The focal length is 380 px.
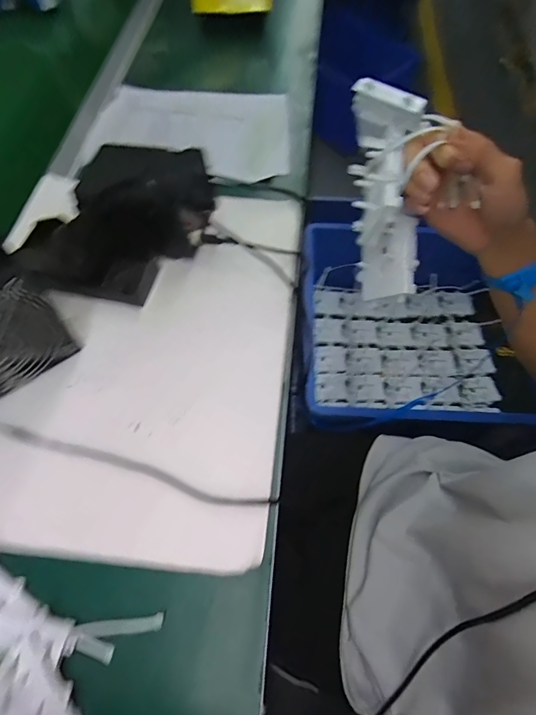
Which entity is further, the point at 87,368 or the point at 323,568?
the point at 323,568

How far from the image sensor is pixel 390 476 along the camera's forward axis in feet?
1.633

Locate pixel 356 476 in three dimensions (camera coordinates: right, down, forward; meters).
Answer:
(0.128, 0.173, 0.555)

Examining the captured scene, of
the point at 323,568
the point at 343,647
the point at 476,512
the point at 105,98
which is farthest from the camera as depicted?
the point at 105,98

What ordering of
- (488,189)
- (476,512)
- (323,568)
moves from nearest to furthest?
(488,189) < (476,512) < (323,568)

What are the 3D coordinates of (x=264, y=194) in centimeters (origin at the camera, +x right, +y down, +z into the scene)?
(-0.5, -23.2, 54.5)

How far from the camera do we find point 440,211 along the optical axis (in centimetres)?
33.6

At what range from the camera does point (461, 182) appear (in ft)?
1.039

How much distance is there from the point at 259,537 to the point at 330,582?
30.3 centimetres

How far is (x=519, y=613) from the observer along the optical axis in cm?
30.2

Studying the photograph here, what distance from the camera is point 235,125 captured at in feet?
2.032

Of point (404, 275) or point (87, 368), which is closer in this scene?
point (404, 275)

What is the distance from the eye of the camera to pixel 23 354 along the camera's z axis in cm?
39.0

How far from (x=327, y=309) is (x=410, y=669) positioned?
0.641 metres

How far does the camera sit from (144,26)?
68.5 cm

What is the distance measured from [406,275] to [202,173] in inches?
12.56

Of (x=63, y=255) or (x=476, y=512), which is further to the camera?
(x=63, y=255)

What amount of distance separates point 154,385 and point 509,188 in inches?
15.28

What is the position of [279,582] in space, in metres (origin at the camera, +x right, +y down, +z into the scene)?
(0.017, 0.341, 0.580)

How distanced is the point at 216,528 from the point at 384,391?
1.704ft

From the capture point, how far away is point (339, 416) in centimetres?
59.9

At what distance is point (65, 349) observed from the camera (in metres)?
0.424

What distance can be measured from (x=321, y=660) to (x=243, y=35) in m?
1.131
